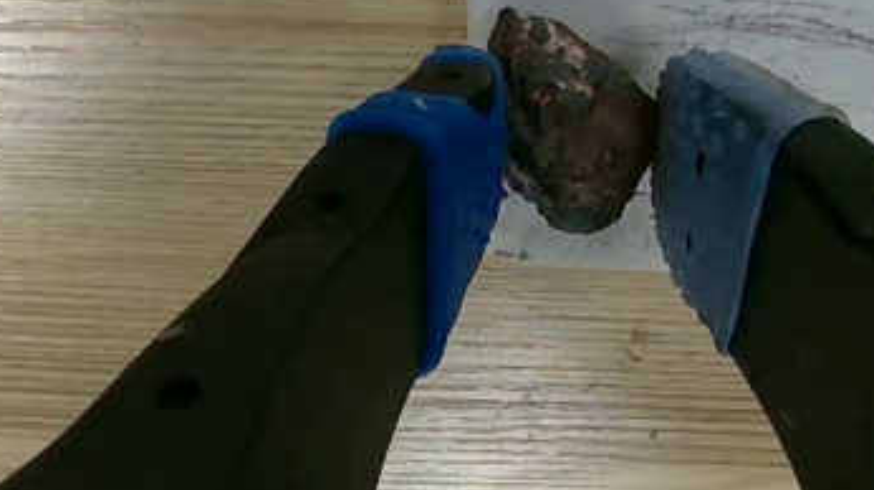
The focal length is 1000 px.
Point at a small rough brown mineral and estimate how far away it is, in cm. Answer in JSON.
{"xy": [579, 117], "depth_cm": 13.2}
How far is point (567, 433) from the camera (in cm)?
17.4
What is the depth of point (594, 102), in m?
0.132
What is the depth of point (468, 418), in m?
0.174
